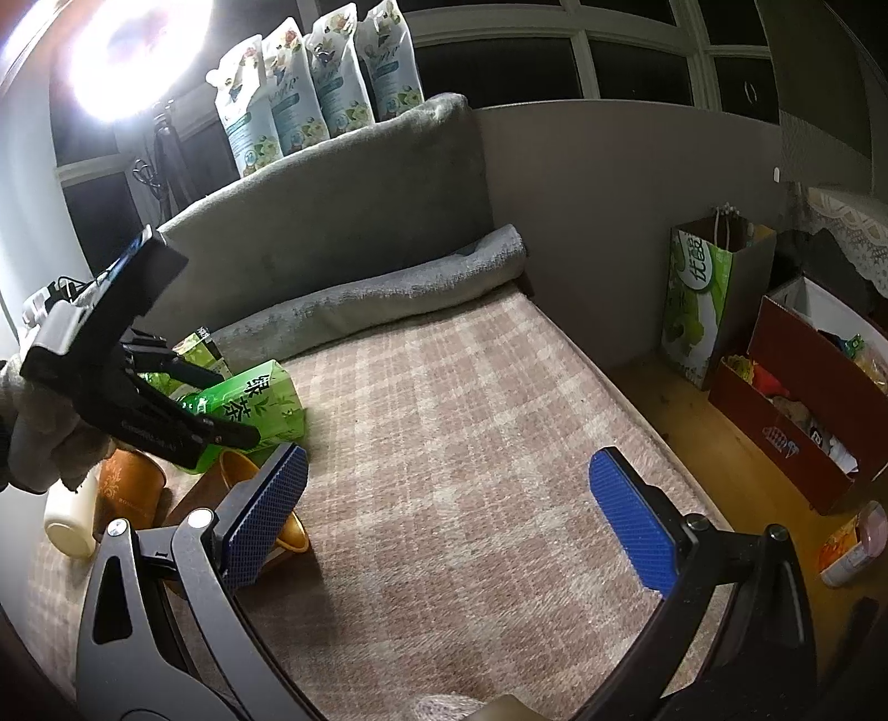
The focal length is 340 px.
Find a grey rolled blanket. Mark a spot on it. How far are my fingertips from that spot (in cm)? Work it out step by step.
Where the fingertips would meet: pixel (448, 445), depth ≈ 12.9 cm
Grey rolled blanket: pixel (389, 294), depth ≈ 31.2 cm
Ahead = object depth − fingertip depth = 31.2 − 12.9 = 18.3 cm
Right of the fingertips ≈ -5.3 cm
Down from the fingertips ≈ -8.9 cm
Total distance = √(ahead² + right² + down²) = √(18.3² + (-5.3)² + (-8.9)²) = 21.0 cm
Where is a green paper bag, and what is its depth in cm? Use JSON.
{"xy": [705, 299], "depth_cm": 37.9}
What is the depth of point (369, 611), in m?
0.126
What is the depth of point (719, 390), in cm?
39.2
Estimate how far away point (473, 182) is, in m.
0.330
